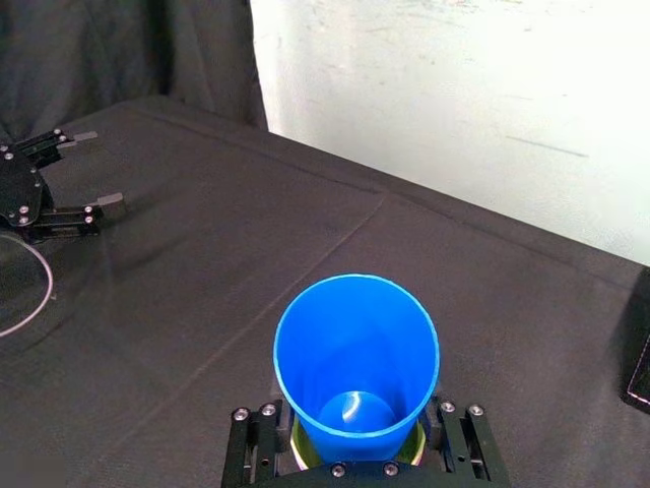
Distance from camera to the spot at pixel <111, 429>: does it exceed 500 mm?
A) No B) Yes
A)
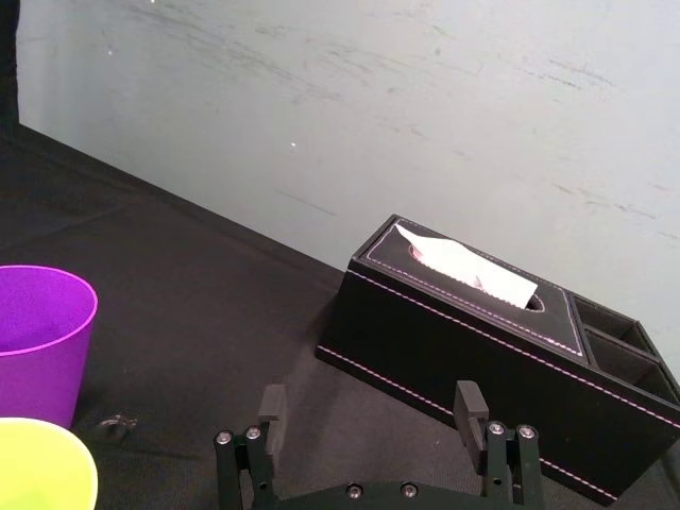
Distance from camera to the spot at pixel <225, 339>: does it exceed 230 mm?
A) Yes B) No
A)
